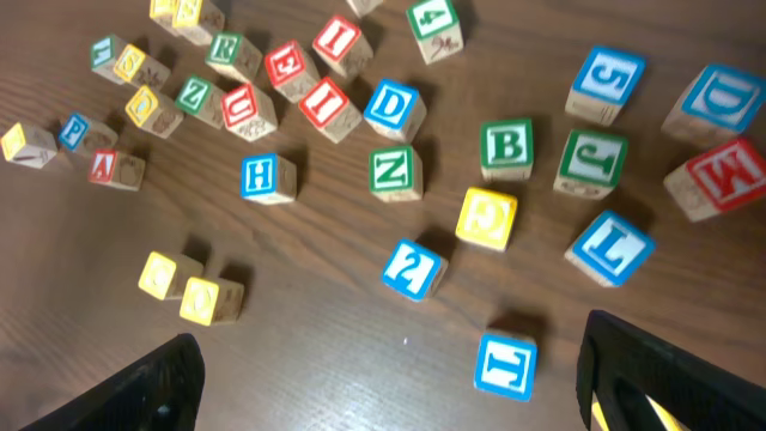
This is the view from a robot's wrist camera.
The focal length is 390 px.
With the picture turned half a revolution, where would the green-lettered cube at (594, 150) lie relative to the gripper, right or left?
left
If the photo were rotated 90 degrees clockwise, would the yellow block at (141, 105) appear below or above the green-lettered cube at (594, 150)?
above
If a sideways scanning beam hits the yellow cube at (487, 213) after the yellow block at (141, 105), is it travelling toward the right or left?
right
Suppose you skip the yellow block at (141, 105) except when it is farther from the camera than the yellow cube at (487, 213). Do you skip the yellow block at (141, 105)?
no
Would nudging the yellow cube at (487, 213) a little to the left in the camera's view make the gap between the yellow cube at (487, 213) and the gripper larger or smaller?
smaller
